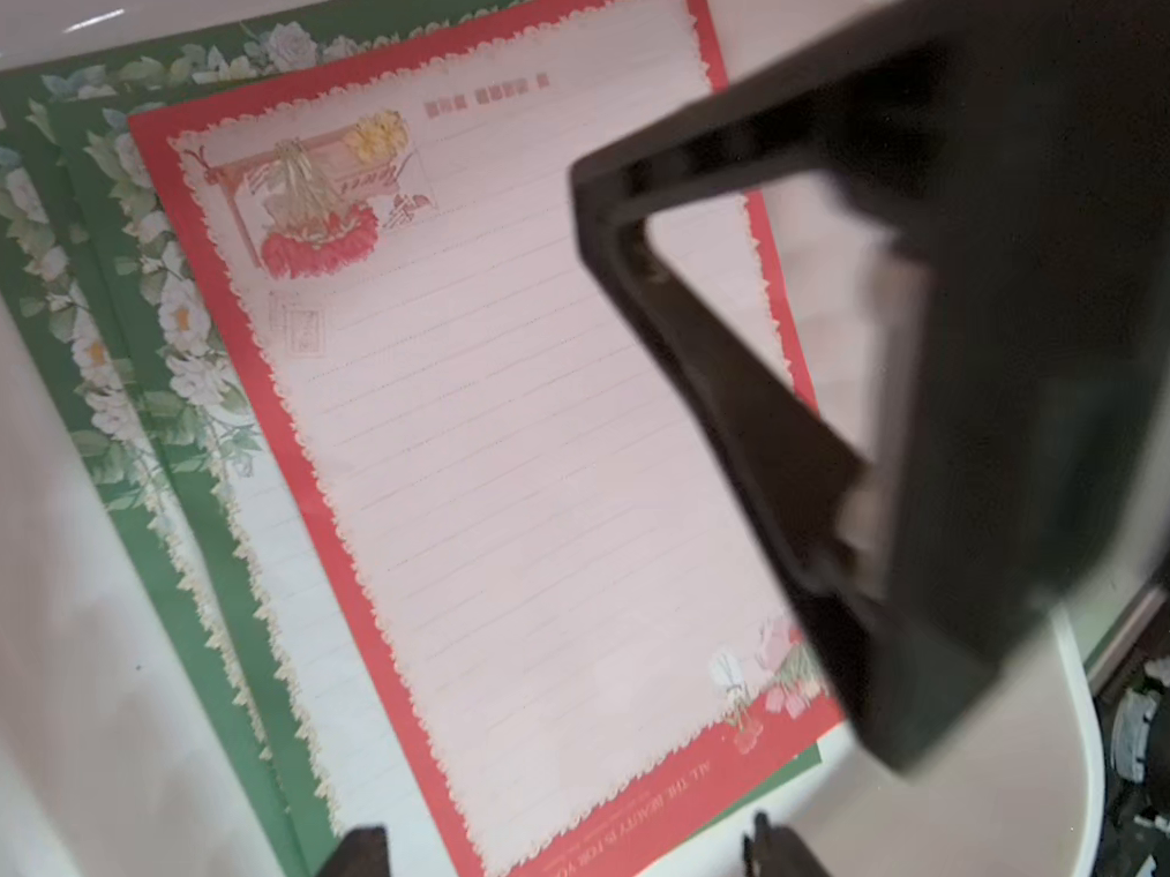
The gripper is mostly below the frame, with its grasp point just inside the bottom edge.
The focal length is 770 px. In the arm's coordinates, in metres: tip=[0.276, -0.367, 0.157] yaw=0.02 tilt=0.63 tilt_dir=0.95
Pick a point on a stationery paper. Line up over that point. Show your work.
Stationery paper: pixel (548, 615)
Going straight down, the gripper lands at: (370, 634)
Gap right in the picture: about 0.054 m
Gap up in the picture: about 0.001 m
Picture right, in the arm's axes = (cos(yaw), sin(yaw)) = (cos(0.02), sin(0.02)) = (1.000, 0.020)
Picture up, in the arm's axes = (-sin(yaw), cos(yaw)) = (-0.020, 1.000)
Move = gap right * picture right + gap up * picture up = 0.054 * (1.000, 0.020) + 0.001 * (-0.020, 1.000) = (0.054, 0.002) m
New position = tip + move = (0.276, -0.367) + (0.054, 0.002) = (0.330, -0.365) m
Distance to move = sqrt(0.054^2 + 0.002^2) = 0.054 m
Lined up before the move (within 0.02 m)? 0.054 >= 0.02, so no
